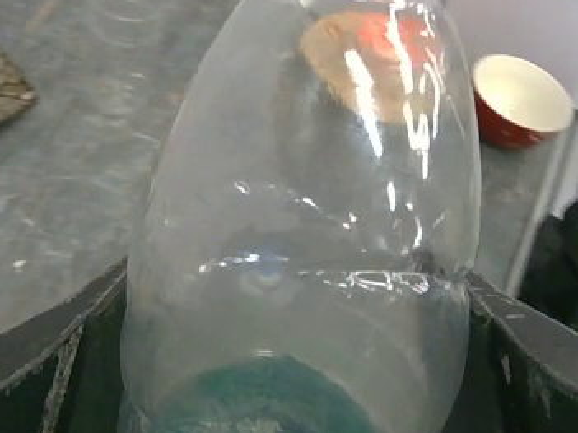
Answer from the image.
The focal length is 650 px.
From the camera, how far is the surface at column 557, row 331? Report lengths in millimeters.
About 96 mm.
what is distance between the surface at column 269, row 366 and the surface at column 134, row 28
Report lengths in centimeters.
About 67.0 cm.
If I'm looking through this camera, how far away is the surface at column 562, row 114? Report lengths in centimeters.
About 68.4 cm.
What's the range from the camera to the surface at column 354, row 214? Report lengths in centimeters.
About 8.1 cm.
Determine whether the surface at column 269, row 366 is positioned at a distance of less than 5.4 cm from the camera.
No.
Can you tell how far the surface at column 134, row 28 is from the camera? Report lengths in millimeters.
About 693 mm.
